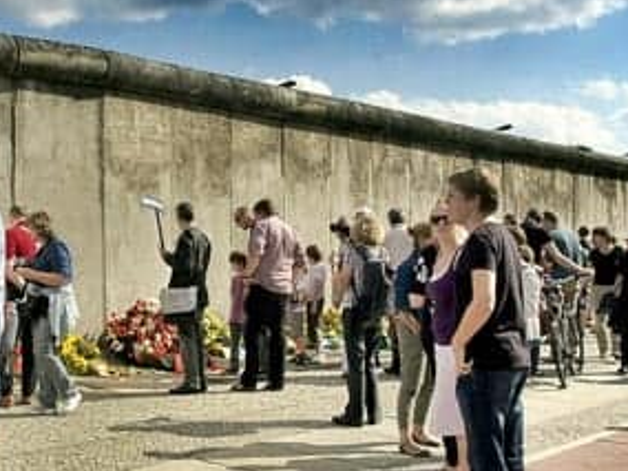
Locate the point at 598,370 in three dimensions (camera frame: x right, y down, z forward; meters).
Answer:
(3.33, 1.61, 12.64)

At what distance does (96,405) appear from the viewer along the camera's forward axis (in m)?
8.72

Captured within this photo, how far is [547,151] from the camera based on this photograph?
2191 centimetres

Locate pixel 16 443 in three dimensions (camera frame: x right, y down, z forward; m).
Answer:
(-2.07, 1.45, 6.90)

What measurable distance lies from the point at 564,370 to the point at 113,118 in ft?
19.7

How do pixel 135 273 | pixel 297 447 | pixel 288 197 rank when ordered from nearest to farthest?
pixel 297 447 < pixel 135 273 < pixel 288 197

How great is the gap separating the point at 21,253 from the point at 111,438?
2.26 m

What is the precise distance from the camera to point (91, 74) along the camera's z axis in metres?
11.8

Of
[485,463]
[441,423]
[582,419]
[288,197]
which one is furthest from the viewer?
[288,197]

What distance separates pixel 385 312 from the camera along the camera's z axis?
26.7ft

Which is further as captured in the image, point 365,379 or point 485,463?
point 365,379

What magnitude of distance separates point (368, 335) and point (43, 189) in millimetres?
4909

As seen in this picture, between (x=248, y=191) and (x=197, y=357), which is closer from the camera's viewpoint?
(x=197, y=357)

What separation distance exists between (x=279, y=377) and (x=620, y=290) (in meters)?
4.85

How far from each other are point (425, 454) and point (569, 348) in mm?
5476

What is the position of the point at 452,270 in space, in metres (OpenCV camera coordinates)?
(0.66, 0.17, 5.08)

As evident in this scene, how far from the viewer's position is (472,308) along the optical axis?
451 centimetres

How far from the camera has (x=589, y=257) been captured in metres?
15.1

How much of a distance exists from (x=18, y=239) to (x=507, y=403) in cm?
539

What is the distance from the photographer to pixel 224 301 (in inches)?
535

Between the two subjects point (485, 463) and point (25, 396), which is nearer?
point (485, 463)

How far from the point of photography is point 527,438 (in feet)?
25.5

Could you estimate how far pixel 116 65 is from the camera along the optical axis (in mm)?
12021
